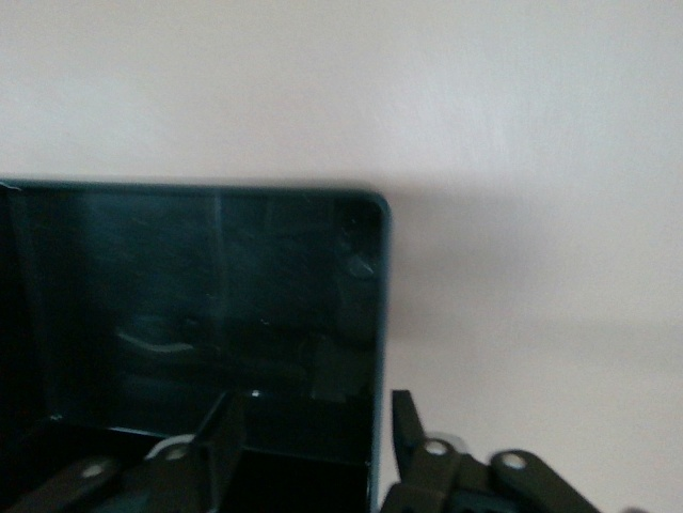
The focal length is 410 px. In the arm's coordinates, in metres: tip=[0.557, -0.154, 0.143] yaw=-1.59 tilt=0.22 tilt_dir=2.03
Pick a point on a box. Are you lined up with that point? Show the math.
Box: pixel (191, 309)
Going straight down, the gripper lands at: (366, 297)
Gap right in the picture ≈ -0.144 m
Gap up in the picture ≈ -0.019 m
Picture right, in the arm's axes = (cos(yaw), sin(yaw)) = (cos(-1.59), sin(-1.59)) = (-0.019, -1.000)
Picture up, in the arm's axes = (-sin(yaw), cos(yaw)) = (1.000, -0.019)
Move = gap right × picture right + gap up × picture up = -0.144 × (-0.019, -1.000) + (-0.019) × (1.000, -0.019) = (-0.016, 0.144) m
Target = tip + move = (0.557, -0.154) + (-0.016, 0.144) = (0.541, -0.010) m
Length of the move = √((-0.016)² + 0.144²) = 0.145 m
Lined up (within 0.02 m)? 0.145 ≥ 0.02, so no
